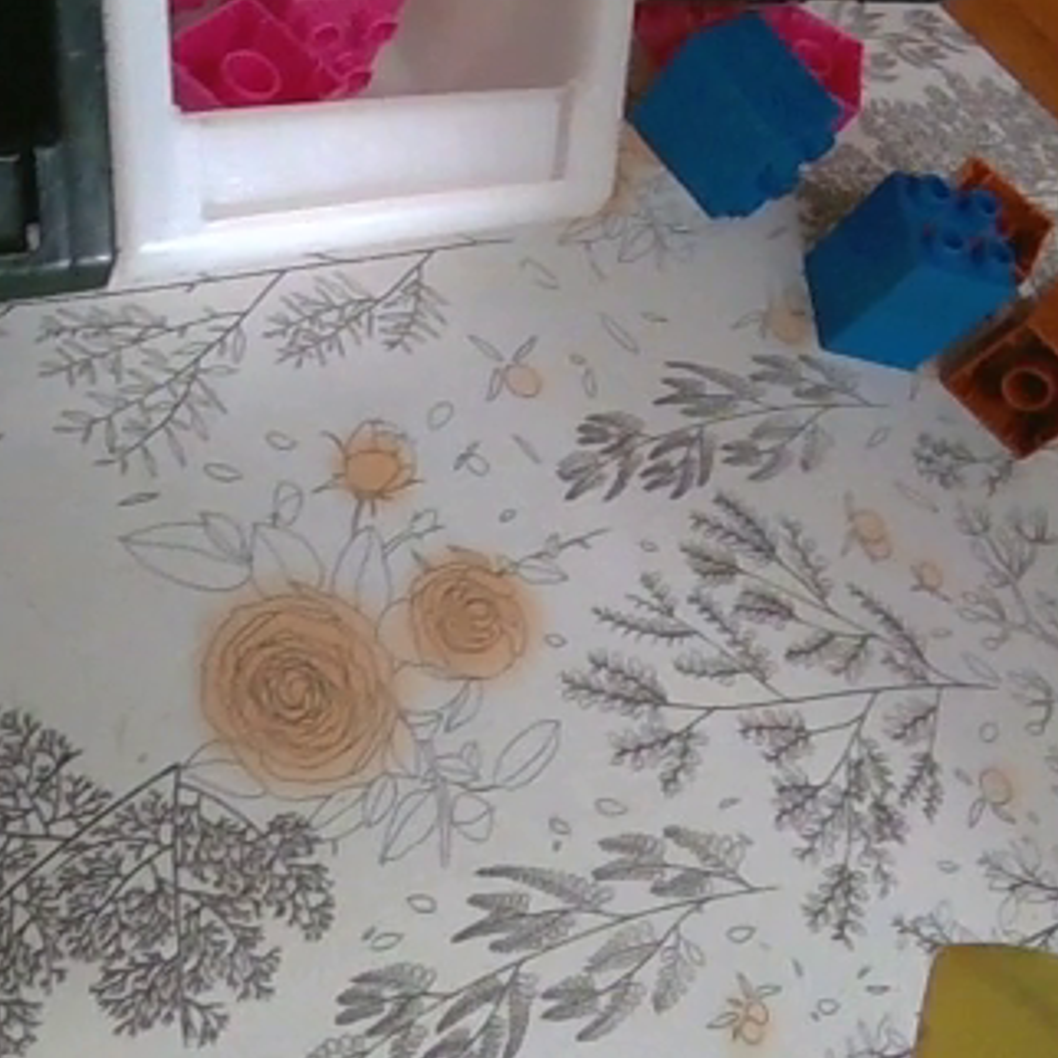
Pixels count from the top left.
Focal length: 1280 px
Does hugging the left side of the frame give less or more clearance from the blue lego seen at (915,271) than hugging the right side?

more

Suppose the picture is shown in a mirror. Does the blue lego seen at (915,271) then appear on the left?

yes

